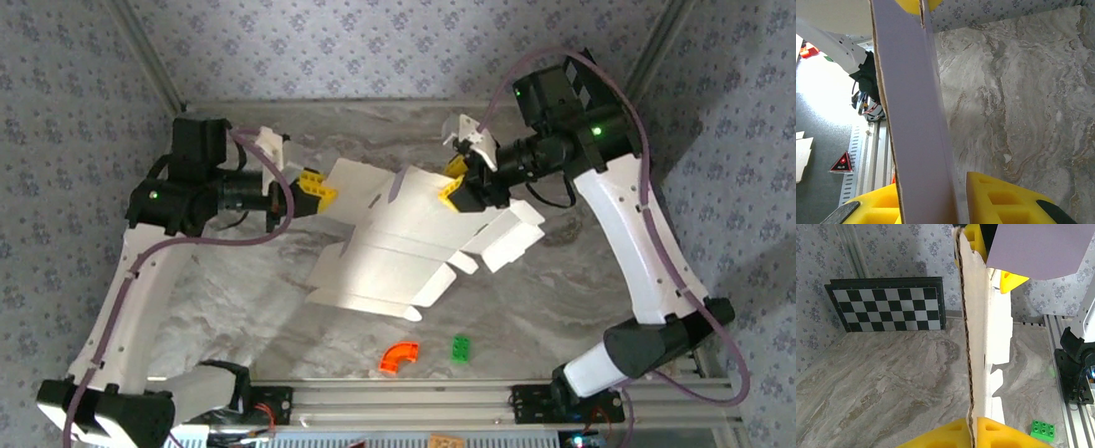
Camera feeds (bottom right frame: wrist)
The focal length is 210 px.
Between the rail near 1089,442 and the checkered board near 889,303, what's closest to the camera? rail
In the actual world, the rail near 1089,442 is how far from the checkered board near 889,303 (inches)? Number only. 26.5
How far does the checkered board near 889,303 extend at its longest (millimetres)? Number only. 356
